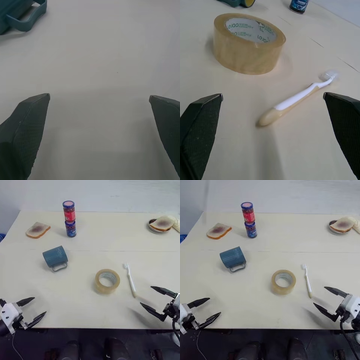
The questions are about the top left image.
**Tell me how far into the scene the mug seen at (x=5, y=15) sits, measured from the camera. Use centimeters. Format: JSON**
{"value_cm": 18.3}

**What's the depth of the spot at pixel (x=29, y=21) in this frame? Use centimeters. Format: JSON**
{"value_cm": 18.9}

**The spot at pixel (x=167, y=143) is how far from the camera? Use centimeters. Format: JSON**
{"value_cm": 7.8}

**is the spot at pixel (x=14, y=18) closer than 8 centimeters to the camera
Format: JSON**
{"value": false}

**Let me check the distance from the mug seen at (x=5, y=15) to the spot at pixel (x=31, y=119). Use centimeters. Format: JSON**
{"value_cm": 17.3}

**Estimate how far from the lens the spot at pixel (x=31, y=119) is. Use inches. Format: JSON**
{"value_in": 2.8}

